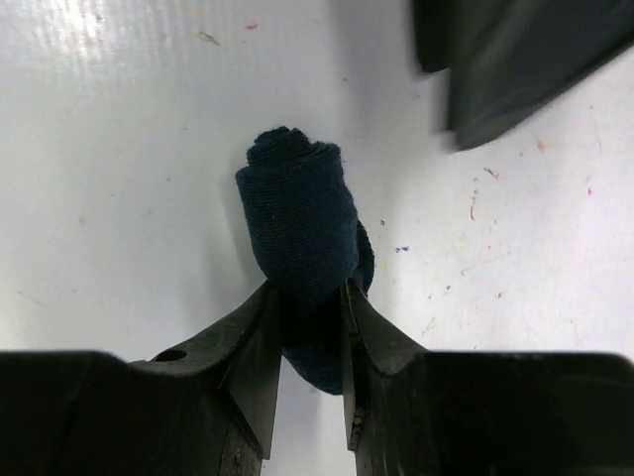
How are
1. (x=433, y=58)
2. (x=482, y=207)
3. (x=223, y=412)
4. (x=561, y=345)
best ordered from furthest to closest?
(x=561, y=345)
(x=482, y=207)
(x=433, y=58)
(x=223, y=412)

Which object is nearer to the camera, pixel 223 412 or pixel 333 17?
pixel 223 412

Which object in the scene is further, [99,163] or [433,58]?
[99,163]

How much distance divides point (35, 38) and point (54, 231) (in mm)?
59

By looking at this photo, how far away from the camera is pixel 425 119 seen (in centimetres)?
15.4

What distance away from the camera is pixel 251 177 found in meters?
0.118

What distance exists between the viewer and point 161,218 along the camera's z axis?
13.7cm

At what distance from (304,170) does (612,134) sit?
160 mm

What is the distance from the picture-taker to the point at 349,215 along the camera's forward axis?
0.125 meters

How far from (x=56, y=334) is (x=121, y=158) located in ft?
0.224

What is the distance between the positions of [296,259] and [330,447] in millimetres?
119

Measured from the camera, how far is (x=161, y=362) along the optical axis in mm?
70

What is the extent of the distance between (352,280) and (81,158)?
98mm

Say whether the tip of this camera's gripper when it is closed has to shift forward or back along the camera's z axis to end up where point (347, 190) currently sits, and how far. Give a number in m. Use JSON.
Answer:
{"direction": "back", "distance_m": 0.019}

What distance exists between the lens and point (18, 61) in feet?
0.371

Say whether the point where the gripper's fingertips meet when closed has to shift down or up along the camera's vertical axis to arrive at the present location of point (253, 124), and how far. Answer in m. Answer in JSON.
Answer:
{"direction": "up", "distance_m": 0.058}

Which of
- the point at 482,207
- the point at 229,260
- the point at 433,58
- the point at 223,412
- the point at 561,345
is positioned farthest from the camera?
the point at 561,345

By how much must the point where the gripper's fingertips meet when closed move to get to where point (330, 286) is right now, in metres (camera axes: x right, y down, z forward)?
(0.007, -0.002, -0.022)

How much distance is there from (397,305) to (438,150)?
0.070 metres

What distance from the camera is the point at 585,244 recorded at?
0.199 m

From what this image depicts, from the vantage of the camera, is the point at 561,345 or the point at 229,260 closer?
the point at 229,260

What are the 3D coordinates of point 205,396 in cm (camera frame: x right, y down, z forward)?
(-1.7, 2.3, 5.5)

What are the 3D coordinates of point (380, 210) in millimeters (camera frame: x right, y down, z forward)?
(23, -10, 160)

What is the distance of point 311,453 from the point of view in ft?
0.614

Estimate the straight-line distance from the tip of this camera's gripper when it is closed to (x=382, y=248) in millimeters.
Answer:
37

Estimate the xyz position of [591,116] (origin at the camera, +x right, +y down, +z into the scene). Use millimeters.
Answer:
(123, -55, 177)

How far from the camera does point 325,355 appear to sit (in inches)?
5.41
